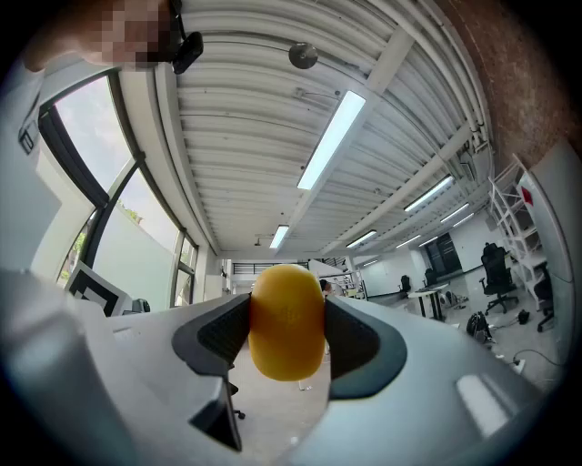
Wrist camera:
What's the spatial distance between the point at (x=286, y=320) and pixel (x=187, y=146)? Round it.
Approx. 1.8 m
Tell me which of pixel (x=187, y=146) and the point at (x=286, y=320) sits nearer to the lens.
The point at (x=286, y=320)
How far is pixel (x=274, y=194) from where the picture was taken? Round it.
Approx. 2.0 m
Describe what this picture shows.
A fisheye view from a gripper holding a rounded yellow-orange object in a bright, open workspace with large windows, office chairs and a white ribbed ceiling.
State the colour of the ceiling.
The ceiling is white.
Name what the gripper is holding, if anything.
A rounded yellow-orange object
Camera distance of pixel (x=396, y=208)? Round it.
Approx. 2.8 m
